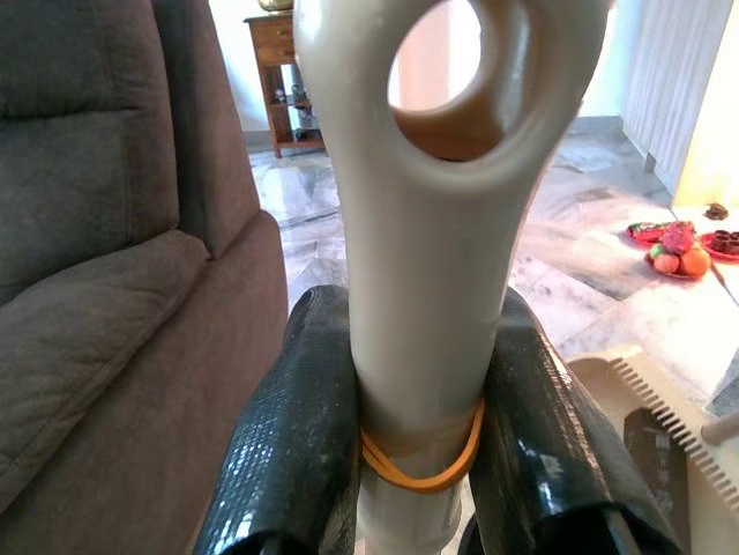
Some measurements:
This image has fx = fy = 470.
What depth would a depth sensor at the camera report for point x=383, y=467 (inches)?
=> Approximately 2.7 inches.
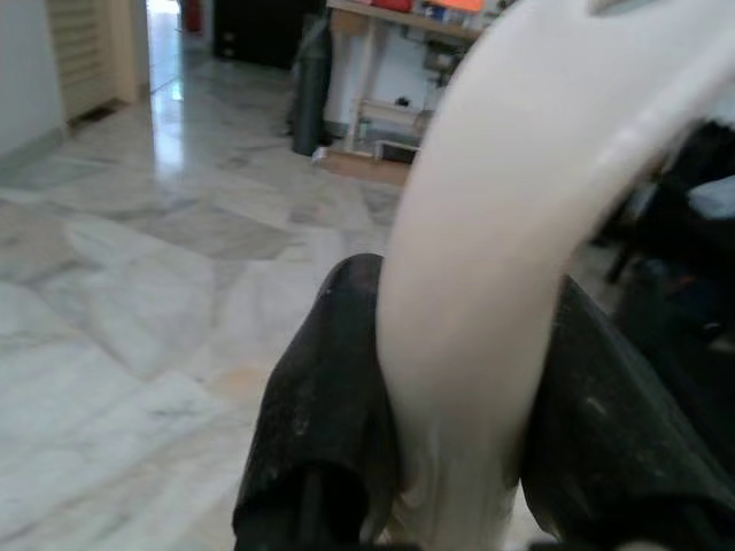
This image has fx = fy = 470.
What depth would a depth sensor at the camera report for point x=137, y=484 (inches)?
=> Approximately 32.4 inches.
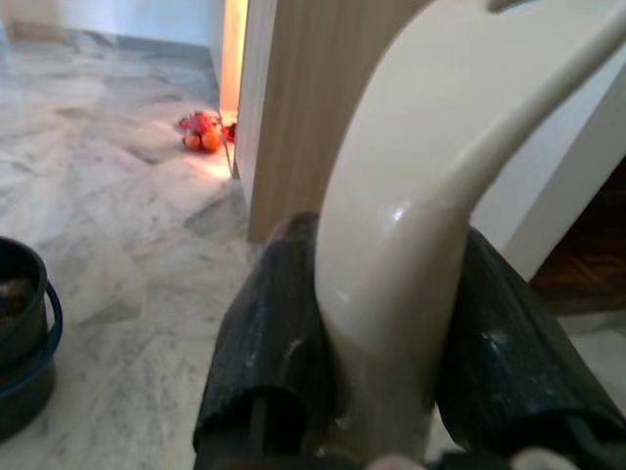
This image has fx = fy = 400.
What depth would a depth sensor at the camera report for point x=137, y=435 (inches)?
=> Approximately 29.4 inches.
